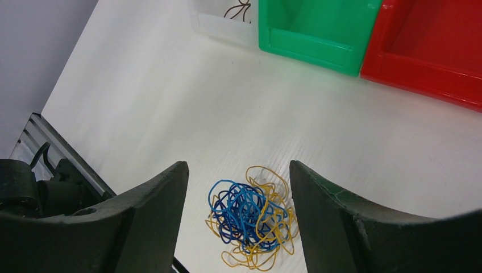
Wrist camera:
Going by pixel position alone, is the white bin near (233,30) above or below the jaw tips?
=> above
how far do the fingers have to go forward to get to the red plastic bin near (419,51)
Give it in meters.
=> 0.139 m
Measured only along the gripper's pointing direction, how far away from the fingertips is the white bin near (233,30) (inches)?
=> 8.8 in
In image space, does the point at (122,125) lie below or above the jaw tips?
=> above
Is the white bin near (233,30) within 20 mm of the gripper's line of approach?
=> no
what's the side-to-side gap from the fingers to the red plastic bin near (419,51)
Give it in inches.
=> 7.1 in to the right
